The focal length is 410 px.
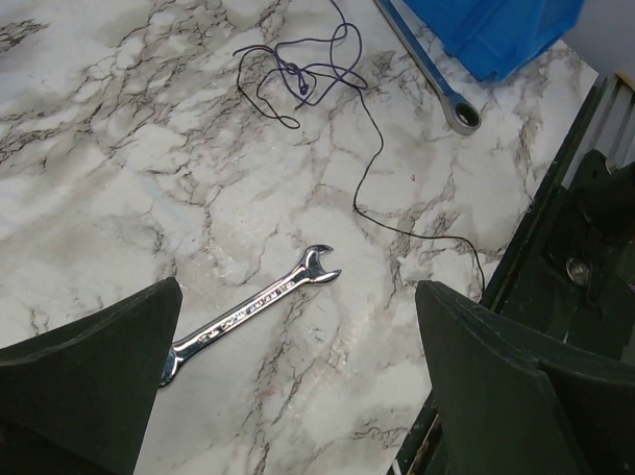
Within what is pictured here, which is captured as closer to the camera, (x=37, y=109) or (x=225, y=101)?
(x=37, y=109)

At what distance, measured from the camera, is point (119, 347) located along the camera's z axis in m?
0.10

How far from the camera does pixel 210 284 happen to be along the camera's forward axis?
258 mm

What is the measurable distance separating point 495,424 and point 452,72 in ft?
1.44

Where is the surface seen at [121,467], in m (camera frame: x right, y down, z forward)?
(-0.050, 0.058, 0.102)

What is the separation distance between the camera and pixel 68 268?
0.759 feet

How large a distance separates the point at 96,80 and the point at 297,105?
150mm

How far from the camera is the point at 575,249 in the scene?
39.3cm

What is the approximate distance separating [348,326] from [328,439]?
72mm

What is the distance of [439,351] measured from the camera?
124mm

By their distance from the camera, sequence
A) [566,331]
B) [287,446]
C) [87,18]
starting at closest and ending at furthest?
[287,446] → [87,18] → [566,331]

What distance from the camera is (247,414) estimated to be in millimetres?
236

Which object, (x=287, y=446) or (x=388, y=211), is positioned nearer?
(x=287, y=446)

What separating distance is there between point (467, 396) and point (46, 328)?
0.22 m

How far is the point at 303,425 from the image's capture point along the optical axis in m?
0.24

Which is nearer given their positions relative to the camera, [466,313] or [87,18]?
[466,313]

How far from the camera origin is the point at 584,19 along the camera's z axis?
22.54 inches

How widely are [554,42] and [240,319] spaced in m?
0.48

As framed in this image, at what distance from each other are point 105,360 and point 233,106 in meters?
0.26

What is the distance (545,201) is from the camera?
1.380 ft

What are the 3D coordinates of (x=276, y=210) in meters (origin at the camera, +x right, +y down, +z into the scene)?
(-0.030, -0.019, 0.297)

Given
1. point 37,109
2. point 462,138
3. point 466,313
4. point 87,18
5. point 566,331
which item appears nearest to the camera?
point 466,313

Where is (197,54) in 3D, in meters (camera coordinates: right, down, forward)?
(-0.096, -0.147, 0.328)
